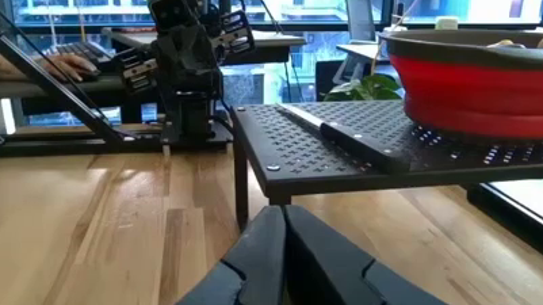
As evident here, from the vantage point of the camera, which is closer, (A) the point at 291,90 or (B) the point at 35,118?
(B) the point at 35,118

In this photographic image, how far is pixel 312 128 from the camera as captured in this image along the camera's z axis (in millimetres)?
403

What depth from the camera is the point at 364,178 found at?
0.302 meters

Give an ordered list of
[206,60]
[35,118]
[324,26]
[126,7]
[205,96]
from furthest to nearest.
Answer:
[324,26] → [126,7] → [35,118] → [205,96] → [206,60]

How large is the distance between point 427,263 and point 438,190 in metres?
0.195

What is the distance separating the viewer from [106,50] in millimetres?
1223

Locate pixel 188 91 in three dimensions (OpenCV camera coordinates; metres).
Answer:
(-0.138, -0.102, 0.728)

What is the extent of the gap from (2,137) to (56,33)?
306.0 centimetres

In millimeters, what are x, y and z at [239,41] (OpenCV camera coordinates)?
(-44, -150, 590)

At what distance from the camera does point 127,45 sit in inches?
45.61

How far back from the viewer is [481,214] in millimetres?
549

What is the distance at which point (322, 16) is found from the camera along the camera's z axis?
144.26 inches

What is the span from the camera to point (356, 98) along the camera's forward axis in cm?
61.3

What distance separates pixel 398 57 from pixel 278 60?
33.16 inches

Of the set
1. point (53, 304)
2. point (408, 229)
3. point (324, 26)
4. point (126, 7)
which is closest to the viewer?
point (53, 304)

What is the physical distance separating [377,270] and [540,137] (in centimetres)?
33.8

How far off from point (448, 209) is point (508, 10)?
3.965 m

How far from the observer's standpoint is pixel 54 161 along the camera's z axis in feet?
2.243

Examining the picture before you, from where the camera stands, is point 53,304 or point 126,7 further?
point 126,7

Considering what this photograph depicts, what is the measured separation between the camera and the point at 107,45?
4.395 ft

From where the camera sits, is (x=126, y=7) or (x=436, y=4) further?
(x=436, y=4)

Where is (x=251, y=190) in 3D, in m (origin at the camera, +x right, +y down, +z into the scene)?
(-0.028, 0.051, 0.602)

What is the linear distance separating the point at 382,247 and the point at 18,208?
1.439ft
